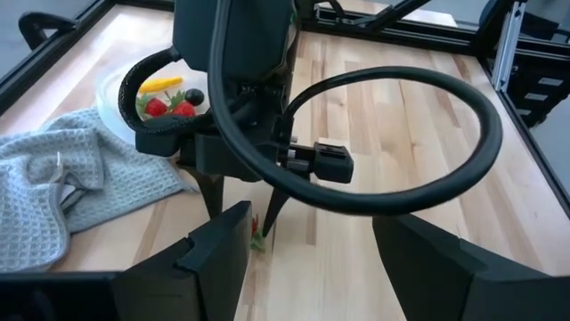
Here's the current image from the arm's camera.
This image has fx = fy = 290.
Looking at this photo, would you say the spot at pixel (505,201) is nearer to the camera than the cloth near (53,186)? No.
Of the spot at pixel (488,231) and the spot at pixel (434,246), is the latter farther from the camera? No.
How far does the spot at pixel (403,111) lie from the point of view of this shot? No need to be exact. Approx. 474 mm.
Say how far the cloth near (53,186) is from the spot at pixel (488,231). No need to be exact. Approx. 480 mm.
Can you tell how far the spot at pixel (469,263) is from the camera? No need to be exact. Approx. 62 mm.
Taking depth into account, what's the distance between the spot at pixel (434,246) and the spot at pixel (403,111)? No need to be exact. Approx. 446 mm.
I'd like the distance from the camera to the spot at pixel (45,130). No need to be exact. Approx. 312 mm.
